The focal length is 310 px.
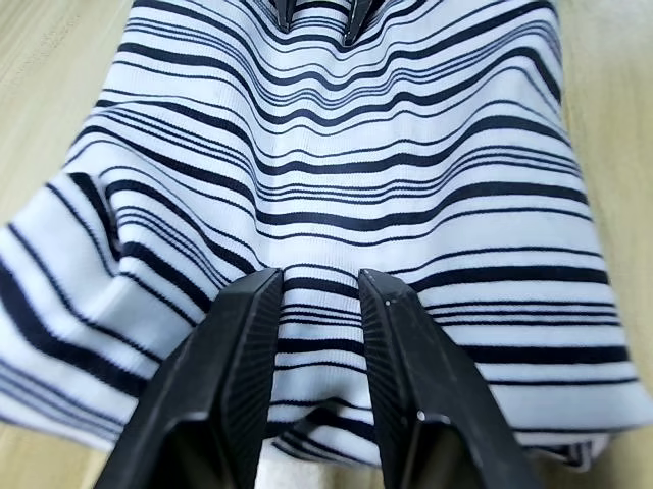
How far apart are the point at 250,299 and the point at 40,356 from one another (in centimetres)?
4.7

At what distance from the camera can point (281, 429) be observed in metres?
0.088

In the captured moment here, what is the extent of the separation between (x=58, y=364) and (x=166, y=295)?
2.5 centimetres

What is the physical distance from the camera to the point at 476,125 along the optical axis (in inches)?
3.92

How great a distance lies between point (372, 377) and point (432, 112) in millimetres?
93

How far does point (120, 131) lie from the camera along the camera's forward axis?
4.22 inches

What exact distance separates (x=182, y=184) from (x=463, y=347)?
0.098 metres

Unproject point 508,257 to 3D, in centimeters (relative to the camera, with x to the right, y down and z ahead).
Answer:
(4.5, -0.1, 7.8)

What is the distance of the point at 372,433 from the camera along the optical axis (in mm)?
81

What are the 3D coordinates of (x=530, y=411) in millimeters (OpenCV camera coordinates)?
(44, 33, 68)

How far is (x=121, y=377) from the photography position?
0.068m

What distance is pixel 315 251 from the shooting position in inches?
4.15

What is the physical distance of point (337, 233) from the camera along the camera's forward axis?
0.108 m

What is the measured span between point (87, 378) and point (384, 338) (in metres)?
0.064

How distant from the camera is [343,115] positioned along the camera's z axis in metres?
0.129

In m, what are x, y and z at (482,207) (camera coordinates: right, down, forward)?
(0.043, -0.015, 0.087)

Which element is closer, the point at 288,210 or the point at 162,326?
the point at 162,326

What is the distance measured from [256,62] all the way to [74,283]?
0.115 meters

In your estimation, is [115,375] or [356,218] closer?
[115,375]

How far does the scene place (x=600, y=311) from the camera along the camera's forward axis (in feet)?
0.240

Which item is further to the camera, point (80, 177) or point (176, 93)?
point (176, 93)
